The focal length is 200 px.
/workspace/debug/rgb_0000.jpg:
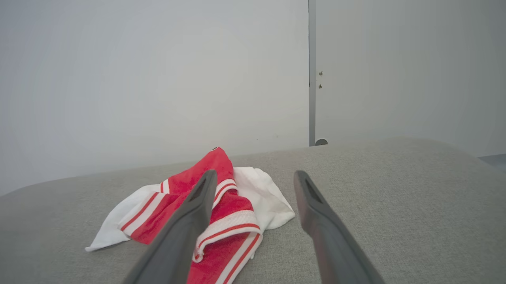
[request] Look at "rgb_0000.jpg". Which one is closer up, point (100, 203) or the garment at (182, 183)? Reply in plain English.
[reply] Of point (100, 203) and the garment at (182, 183), the shallower in depth is the garment at (182, 183).
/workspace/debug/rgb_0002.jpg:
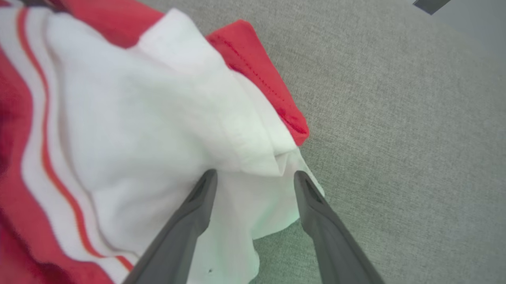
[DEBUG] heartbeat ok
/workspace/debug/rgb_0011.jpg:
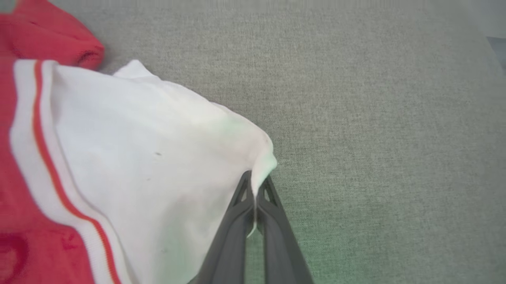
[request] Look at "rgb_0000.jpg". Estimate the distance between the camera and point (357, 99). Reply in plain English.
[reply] The range from the camera to point (357, 99) is 60.0 cm.
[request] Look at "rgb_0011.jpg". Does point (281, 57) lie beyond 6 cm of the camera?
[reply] Yes
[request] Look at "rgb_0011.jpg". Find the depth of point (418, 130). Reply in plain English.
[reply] From where the picture was taken, point (418, 130) is about 14.2 cm away.
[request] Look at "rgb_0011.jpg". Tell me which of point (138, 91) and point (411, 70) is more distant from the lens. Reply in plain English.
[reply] Between point (138, 91) and point (411, 70), the object deeper in the scene is point (411, 70).
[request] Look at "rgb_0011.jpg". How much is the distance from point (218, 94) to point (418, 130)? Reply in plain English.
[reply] In the real scene, point (218, 94) and point (418, 130) are separated by 14.8 cm, point to point.
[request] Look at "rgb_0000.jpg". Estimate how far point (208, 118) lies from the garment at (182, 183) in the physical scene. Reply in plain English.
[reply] The garment at (182, 183) and point (208, 118) sit about 33.0 cm from each other.
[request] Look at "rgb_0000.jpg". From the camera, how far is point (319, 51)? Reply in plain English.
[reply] Judging by eye, point (319, 51) is 54.2 cm from the camera.
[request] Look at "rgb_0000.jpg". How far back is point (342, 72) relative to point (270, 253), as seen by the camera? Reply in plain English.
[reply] The range offset of point (342, 72) beyond point (270, 253) is 36.1 cm.
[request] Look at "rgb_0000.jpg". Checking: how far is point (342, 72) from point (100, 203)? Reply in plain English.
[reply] Going straight from point (342, 72) to point (100, 203) covers 65.6 cm.
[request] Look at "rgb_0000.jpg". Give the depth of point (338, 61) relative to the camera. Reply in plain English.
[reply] The range from the camera to point (338, 61) is 55.4 cm.
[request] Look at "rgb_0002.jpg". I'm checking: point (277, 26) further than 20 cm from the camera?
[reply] No
